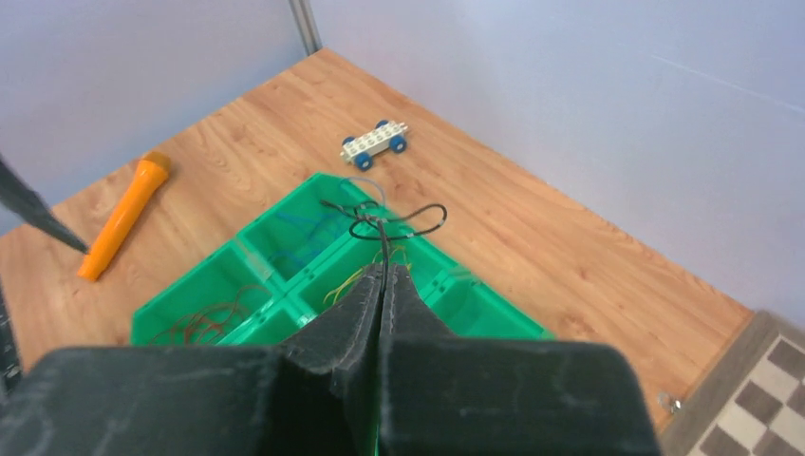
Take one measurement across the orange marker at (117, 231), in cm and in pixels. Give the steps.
Actual size ≈ 22.8 cm
Edge pixels: (90, 280), (162, 154)
Apparent size = √((162 - 90)² + (280 - 154)²) = 145 px
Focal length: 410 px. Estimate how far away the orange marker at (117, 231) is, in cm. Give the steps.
Distance from the camera = focal length × actual size / apparent size = 410 × 22.8 / 145 = 64.5 cm
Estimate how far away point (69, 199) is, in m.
0.710
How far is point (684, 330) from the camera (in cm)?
45.5
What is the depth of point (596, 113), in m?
0.460
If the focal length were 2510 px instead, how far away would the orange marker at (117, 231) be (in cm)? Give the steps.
Distance from the camera = focal length × actual size / apparent size = 2510 × 22.8 / 145 = 394.7 cm
